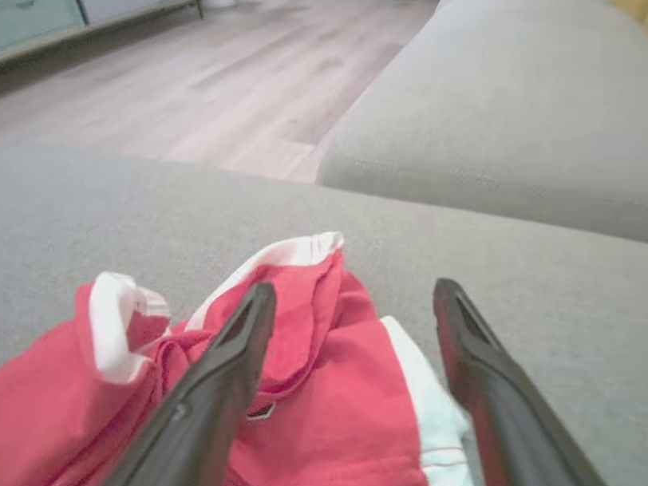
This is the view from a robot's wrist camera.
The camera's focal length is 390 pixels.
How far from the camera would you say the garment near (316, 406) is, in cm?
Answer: 15.7 cm
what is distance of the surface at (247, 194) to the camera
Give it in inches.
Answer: 14.4 in
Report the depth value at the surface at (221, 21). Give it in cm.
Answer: 272.5 cm
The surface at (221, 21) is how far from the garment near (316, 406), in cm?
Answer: 307.4 cm
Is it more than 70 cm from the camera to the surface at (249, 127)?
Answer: yes
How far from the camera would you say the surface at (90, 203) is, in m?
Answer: 0.359 m
